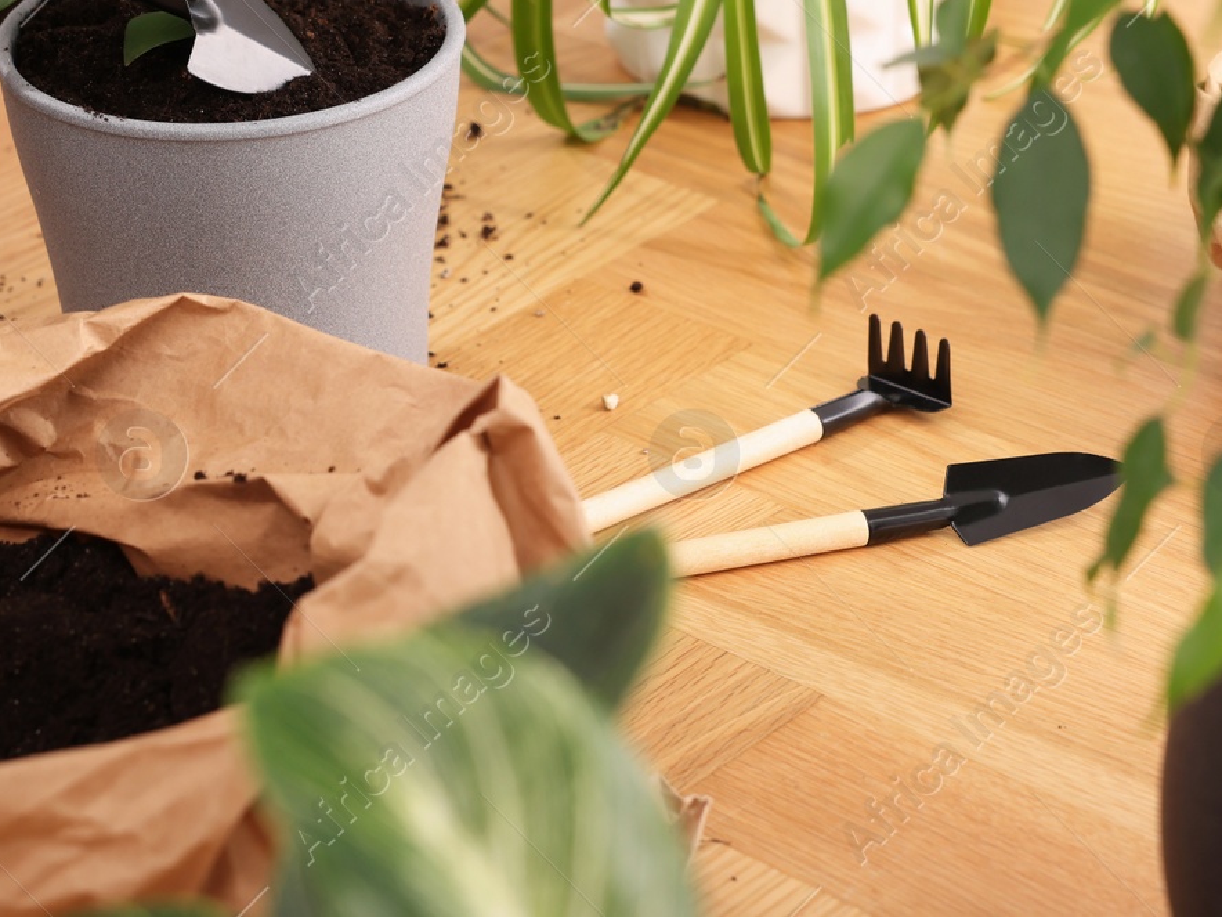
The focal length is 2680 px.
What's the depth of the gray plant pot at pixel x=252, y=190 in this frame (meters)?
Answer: 0.825m
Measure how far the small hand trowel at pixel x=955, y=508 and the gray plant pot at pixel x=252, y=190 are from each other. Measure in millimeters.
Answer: 239mm
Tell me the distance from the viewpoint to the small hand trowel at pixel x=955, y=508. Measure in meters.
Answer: 0.829m
